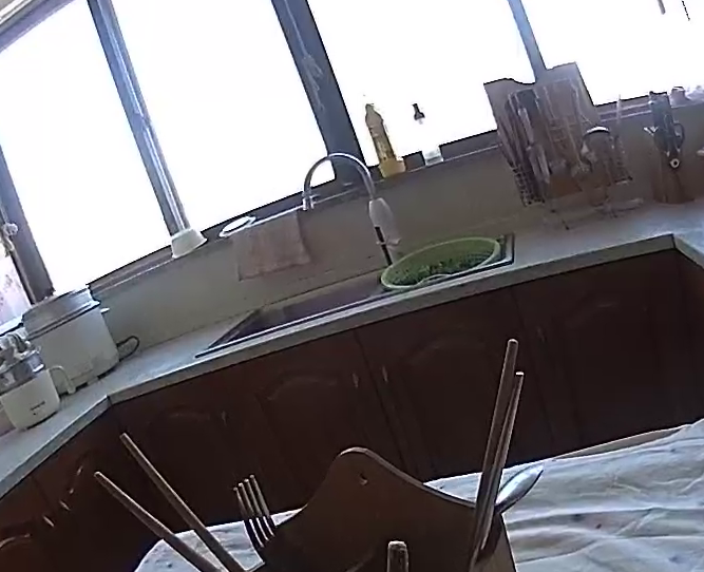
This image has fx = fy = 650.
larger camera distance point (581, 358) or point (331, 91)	point (331, 91)
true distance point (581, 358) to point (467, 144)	2.9 ft
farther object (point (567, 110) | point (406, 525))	point (567, 110)
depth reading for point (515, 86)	5.4 ft
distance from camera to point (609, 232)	4.6 ft
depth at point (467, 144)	6.4 ft
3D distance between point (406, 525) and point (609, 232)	4.1 ft
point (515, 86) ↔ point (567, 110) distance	0.5 ft
